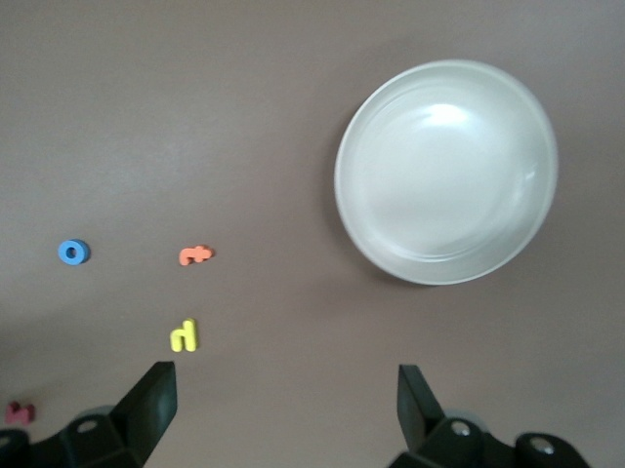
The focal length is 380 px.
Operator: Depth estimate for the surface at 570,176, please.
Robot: Roughly 36.1 centimetres.
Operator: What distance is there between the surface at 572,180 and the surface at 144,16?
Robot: Roughly 42.9 centimetres.
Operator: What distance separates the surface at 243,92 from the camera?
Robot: Roughly 34.9 centimetres.
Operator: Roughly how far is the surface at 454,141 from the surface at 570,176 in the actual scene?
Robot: Roughly 12.1 centimetres.
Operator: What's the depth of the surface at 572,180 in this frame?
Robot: Roughly 36.2 centimetres.
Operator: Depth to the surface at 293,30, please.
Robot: Roughly 33.9 centimetres.
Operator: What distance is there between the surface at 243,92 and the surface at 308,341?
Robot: Roughly 25.4 centimetres.
